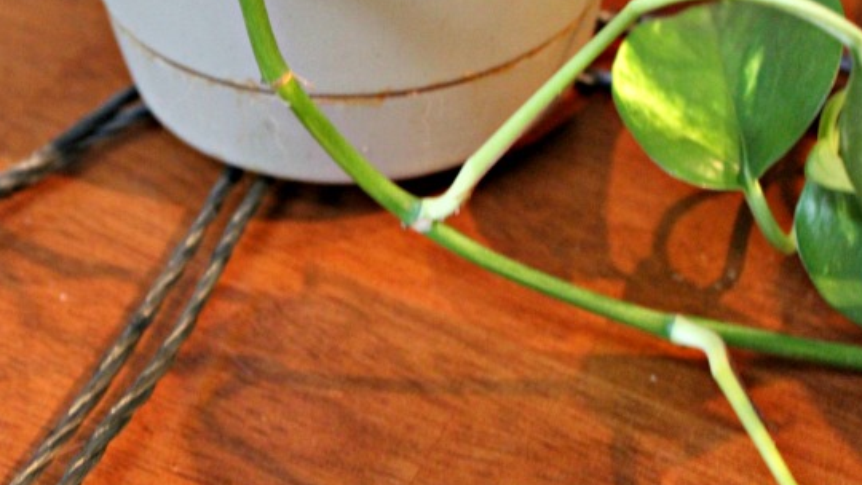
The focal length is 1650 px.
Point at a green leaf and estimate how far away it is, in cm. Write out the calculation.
Pixel: (725, 86)
Edges: (628, 126), (835, 40)
Span in pixels = sqrt((835 - 628)**2 + (126 - 40)**2) = 224 px
Real span ~ 5.6 cm
Depth = focal length * real span / span in pixels = 1650 * 5.6 / 224 = 41.2 cm
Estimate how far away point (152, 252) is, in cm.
47.0
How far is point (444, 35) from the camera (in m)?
0.42
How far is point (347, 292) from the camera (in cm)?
45.1
